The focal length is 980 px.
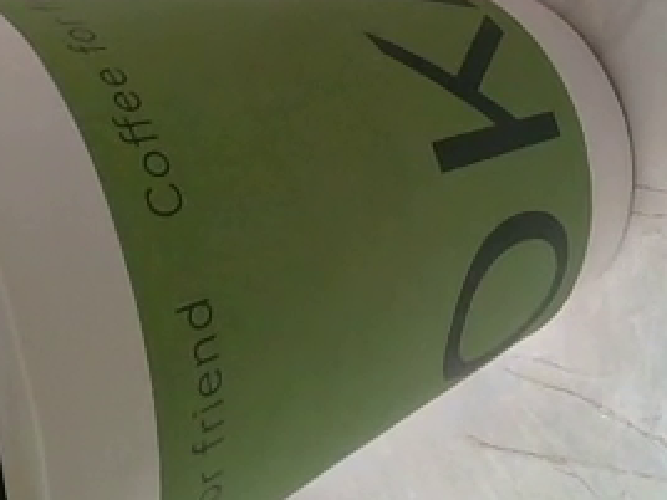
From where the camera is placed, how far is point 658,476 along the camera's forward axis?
17.5cm

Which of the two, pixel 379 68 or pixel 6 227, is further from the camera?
pixel 379 68

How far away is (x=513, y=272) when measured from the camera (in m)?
0.138

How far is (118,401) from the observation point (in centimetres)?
9.4

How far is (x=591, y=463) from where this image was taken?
0.613 feet

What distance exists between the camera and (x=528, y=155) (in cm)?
13.6

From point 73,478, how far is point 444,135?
0.201 feet

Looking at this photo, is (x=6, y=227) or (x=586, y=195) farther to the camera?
(x=586, y=195)

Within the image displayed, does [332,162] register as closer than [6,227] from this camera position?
No

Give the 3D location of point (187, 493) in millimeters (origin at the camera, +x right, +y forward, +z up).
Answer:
(-15, 103, -24)

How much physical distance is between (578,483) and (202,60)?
0.398ft

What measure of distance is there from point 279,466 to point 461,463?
11.2cm

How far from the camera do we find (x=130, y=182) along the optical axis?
0.095m

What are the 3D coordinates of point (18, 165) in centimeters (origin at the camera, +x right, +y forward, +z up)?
(-2.9, 9.0, 0.8)

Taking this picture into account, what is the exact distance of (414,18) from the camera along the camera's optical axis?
0.134 meters

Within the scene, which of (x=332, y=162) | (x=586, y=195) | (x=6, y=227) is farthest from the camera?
(x=586, y=195)

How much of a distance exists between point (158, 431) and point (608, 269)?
9.9 cm

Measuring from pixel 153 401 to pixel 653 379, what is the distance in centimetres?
10.3

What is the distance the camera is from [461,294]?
0.424 ft

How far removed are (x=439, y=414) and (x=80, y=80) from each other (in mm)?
142

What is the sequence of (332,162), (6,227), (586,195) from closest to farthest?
(6,227)
(332,162)
(586,195)

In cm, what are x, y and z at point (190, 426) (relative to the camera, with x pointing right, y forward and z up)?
(-1.4, 10.0, -1.7)

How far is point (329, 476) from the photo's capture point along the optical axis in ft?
0.863
